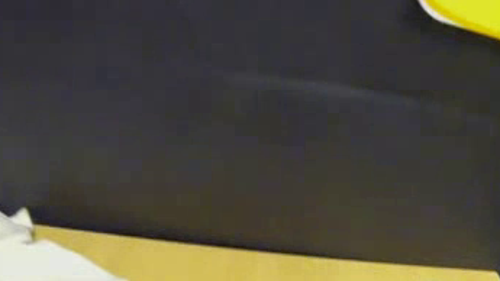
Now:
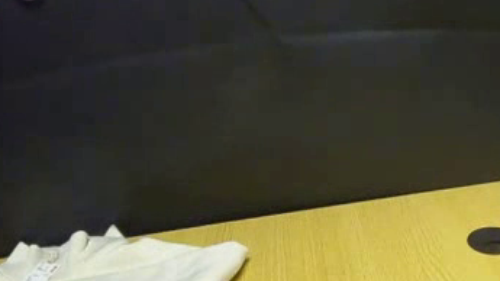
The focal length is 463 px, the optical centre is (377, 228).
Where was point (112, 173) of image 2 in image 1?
[24, 169]
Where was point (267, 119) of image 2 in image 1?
[188, 156]
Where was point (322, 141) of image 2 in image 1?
[246, 191]
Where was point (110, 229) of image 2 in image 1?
[21, 213]
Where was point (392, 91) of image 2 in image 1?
[339, 157]
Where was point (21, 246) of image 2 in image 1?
out of view
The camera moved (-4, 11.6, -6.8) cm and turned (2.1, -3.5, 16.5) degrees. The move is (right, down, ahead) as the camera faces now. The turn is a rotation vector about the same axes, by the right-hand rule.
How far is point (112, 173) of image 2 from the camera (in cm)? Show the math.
In image 1: (24, 169)
Lens distortion: too large to triangulate
Depth by eye ≈ 45.4 cm
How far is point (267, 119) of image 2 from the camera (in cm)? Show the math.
In image 1: (188, 156)
Lens distortion: too large to triangulate
Depth by eye ≈ 45.6 cm
